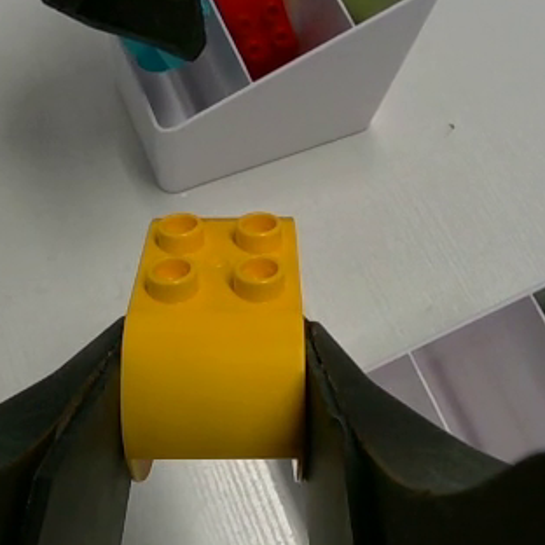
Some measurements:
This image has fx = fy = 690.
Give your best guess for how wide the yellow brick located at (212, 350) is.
3.1 cm
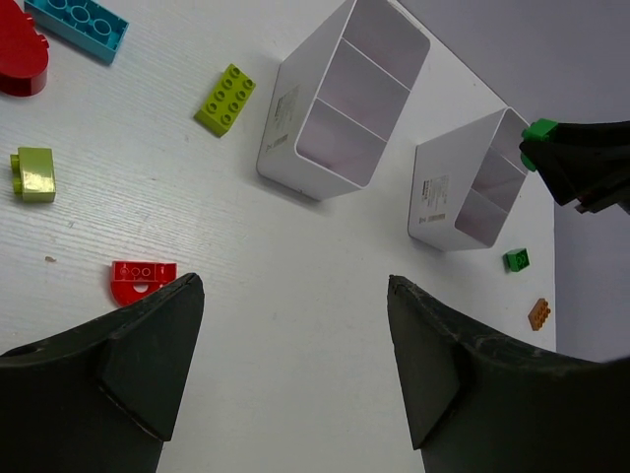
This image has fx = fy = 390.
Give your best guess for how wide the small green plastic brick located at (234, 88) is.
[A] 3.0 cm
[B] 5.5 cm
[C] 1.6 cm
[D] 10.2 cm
[A]
